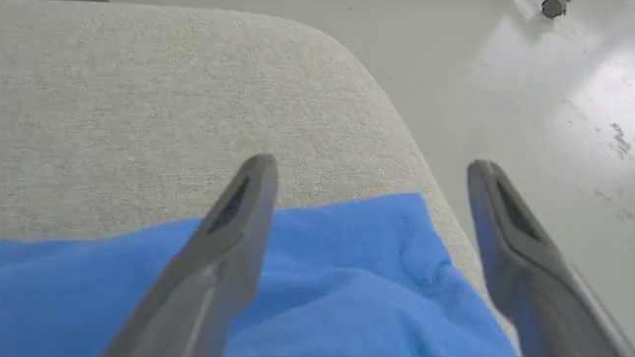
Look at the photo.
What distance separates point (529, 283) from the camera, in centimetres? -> around 7.6 centimetres
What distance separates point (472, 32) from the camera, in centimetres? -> around 103.8 centimetres
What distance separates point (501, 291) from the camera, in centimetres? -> around 8.5 centimetres
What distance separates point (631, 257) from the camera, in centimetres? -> around 78.0 centimetres
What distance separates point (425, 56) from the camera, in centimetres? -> around 93.5 centimetres
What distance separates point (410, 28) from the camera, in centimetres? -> around 98.2 centimetres
